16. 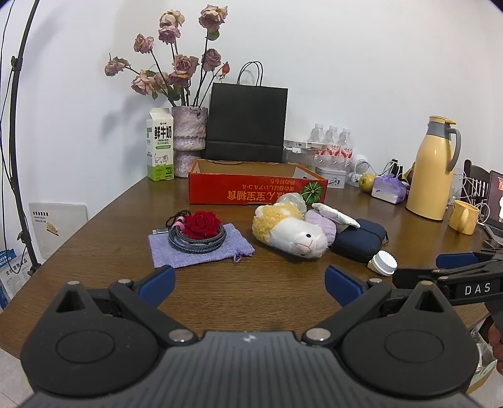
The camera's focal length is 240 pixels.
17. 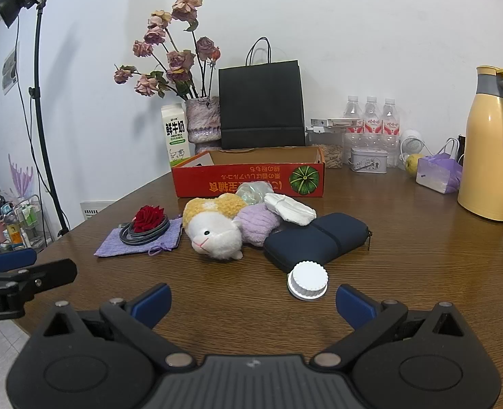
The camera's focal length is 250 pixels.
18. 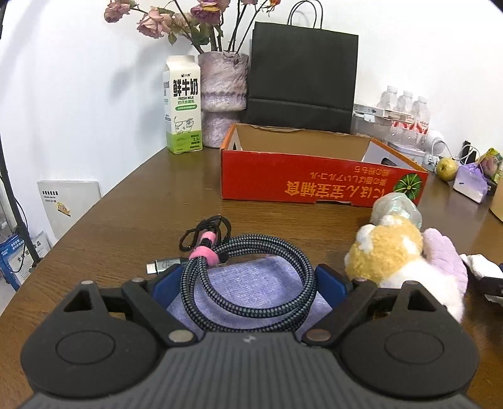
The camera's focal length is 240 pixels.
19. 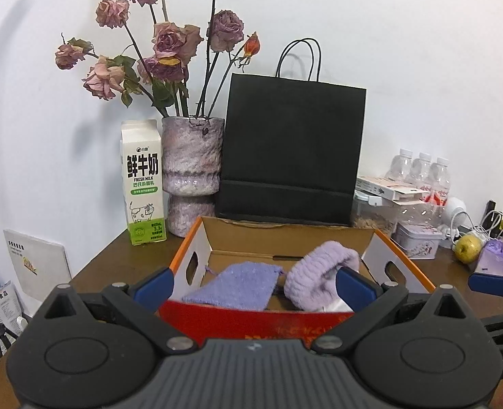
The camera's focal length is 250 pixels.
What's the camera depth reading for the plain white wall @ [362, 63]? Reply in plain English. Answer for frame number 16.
In camera coordinates, the plain white wall @ [362, 63] has a depth of 773 mm.
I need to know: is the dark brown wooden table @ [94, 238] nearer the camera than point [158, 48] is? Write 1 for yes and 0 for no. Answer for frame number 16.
1
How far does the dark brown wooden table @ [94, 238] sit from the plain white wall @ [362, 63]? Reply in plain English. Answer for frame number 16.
The plain white wall @ [362, 63] and the dark brown wooden table @ [94, 238] sit about 1086 mm from each other.
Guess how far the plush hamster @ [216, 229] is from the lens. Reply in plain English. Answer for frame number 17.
From the lens, the plush hamster @ [216, 229] is about 295 mm away.
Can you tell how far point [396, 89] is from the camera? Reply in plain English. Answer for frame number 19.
The distance between the lens and point [396, 89] is 489 mm.
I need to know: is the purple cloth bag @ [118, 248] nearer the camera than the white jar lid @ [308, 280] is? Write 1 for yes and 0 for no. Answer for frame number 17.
0
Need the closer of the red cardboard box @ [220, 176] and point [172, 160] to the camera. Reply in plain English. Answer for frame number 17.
Of the red cardboard box @ [220, 176] and point [172, 160], the one in front from the camera's view is the red cardboard box @ [220, 176].
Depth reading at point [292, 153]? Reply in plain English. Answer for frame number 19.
From where the picture was taken, point [292, 153] is about 447 mm away.
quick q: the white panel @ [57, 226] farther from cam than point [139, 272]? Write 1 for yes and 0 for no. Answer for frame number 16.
1
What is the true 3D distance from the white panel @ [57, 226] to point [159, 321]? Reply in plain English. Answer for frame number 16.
A string stretched from the white panel @ [57, 226] to point [159, 321] would measure 1207 mm.
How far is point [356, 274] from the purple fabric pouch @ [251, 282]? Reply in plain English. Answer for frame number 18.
Between point [356, 274] and the purple fabric pouch @ [251, 282], the distance is 83 mm.
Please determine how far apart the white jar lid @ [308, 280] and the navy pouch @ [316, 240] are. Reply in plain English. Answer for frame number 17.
The distance of the white jar lid @ [308, 280] from the navy pouch @ [316, 240] is about 66 mm.
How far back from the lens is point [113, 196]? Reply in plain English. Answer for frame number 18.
From the look of it, point [113, 196] is 325 mm from the camera.
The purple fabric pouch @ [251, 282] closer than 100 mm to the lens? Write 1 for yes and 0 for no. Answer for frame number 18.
0
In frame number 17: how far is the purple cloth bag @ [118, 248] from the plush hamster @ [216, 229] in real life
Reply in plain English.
The direct distance between the plush hamster @ [216, 229] and the purple cloth bag @ [118, 248] works out to 186 mm.
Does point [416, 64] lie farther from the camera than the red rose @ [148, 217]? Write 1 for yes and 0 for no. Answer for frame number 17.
1
